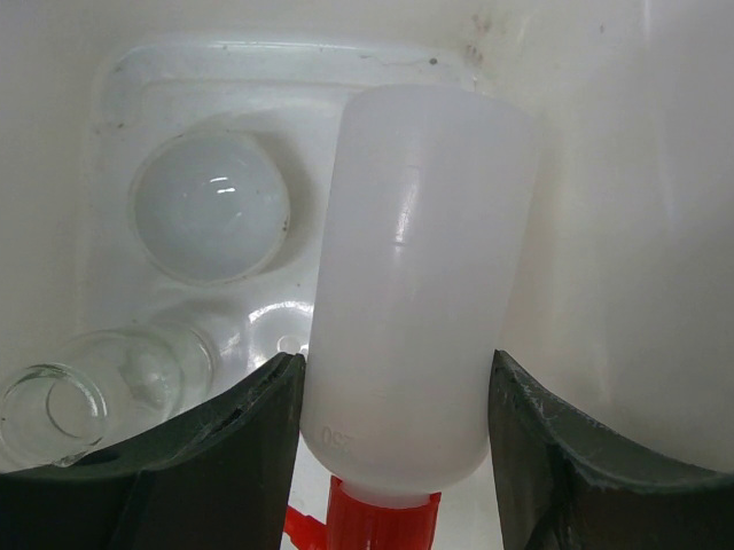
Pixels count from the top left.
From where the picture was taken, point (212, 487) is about 3.2 inches away.
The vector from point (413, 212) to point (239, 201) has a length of 5.4 inches.
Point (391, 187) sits 4.6 inches from the camera.
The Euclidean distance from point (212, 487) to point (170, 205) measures 6.9 inches.
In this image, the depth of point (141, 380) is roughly 9.1 inches.
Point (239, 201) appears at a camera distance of 9.1 inches.
